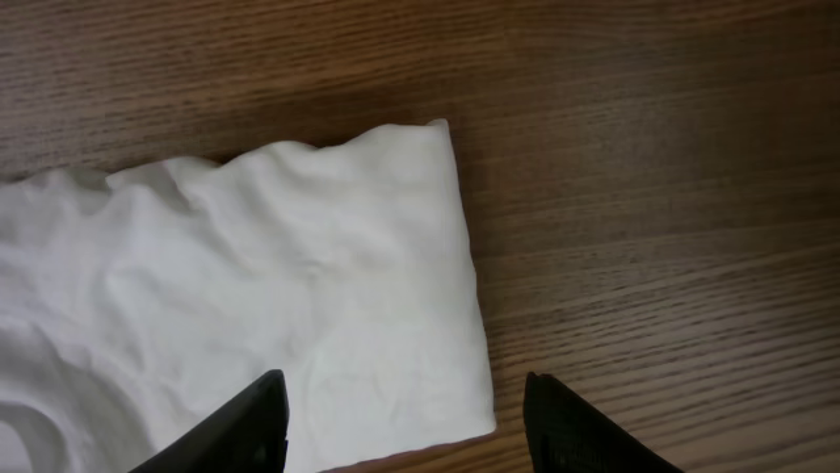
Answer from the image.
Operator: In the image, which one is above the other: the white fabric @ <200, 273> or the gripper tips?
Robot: In the image, the white fabric @ <200, 273> is above the gripper tips.
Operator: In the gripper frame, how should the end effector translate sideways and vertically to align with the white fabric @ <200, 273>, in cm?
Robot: It's 9.4 cm to the left and 2.0 cm down.
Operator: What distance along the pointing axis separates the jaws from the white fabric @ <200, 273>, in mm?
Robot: 87 mm.
